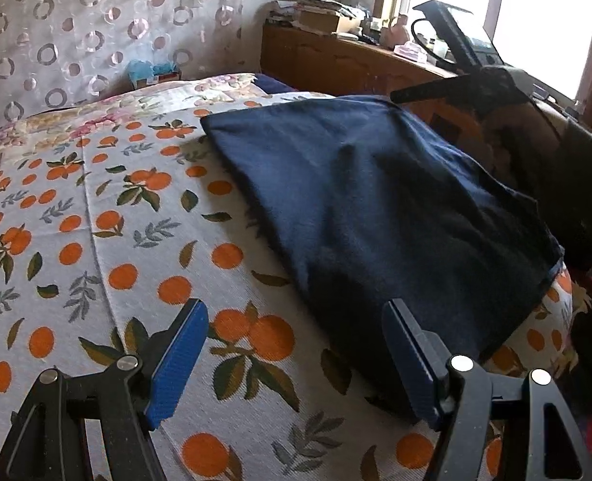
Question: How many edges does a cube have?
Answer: A cube has twelve edges.

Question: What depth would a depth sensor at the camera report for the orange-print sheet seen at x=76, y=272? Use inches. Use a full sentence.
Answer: The distance between the lens and the orange-print sheet seen at x=76, y=272 is 6.2 in.

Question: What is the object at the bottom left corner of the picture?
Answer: It is a black gripper finger with a blue inner pad.

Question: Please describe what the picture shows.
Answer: The picture shows a dark blue piece of fabric spread on a white sheet printed with orange fruit and leaves, with black gripper fingers at the bottom, another dark device at the upper right, and a cluttered wooden surface in the background.

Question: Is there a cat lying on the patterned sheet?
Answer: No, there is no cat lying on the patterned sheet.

